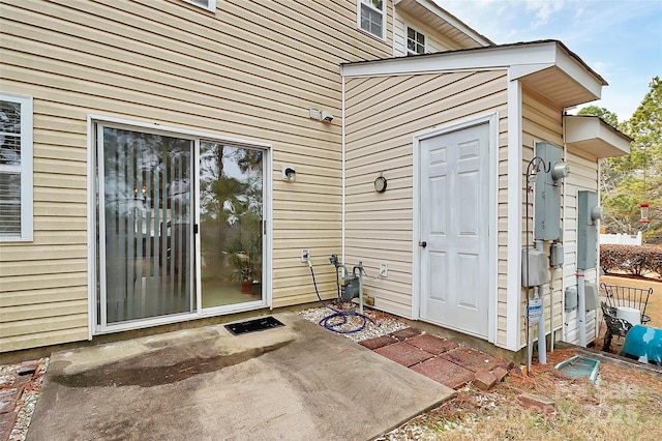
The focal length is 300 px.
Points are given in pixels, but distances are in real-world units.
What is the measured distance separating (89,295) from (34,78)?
214cm

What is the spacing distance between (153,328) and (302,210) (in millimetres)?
2381

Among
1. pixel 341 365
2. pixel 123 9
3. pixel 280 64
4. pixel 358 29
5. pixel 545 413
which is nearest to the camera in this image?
pixel 545 413

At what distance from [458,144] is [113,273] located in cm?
400

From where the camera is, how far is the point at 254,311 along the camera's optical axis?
4.08 m

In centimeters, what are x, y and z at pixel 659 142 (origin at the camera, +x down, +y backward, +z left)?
(-368, -1405, -1546)

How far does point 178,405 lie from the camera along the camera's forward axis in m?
2.08

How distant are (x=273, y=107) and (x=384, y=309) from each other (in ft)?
10.7

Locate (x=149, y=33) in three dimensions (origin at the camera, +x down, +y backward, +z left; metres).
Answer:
(-2.11, -3.38, 2.06)

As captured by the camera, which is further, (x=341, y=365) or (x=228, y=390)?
(x=341, y=365)

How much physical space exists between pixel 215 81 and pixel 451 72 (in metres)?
2.86

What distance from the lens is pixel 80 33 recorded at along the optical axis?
3.03 meters

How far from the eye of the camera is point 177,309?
3.54 meters

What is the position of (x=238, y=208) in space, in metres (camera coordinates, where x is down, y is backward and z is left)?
(-0.16, -4.00, 1.24)

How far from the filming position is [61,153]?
292 centimetres

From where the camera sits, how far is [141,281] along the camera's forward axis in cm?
330

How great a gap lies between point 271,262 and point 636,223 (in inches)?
842

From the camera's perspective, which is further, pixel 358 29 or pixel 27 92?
pixel 358 29

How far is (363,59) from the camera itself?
5441 millimetres

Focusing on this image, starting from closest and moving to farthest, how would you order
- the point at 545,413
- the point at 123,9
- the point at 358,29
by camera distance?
the point at 545,413 < the point at 123,9 < the point at 358,29

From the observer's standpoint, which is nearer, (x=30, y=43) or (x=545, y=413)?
(x=545, y=413)

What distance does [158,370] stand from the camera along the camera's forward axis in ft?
8.49
